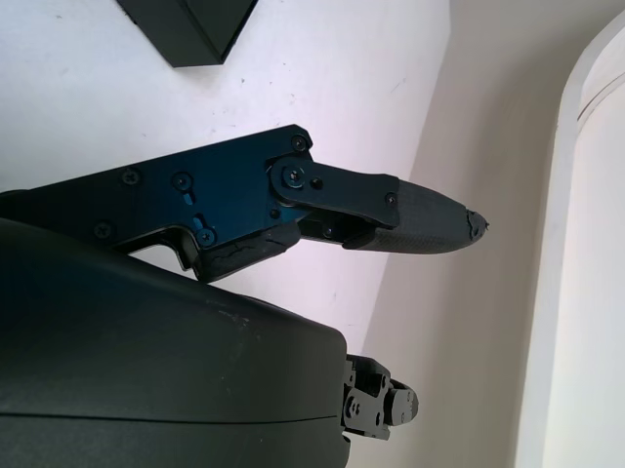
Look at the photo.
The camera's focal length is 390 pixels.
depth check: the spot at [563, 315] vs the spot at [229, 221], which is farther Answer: the spot at [563, 315]
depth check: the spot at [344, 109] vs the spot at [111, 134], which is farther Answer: the spot at [344, 109]
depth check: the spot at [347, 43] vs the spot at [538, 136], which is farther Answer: the spot at [538, 136]
